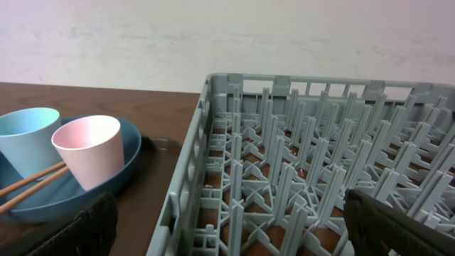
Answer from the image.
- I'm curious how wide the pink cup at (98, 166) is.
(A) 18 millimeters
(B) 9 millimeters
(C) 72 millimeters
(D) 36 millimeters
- (C)
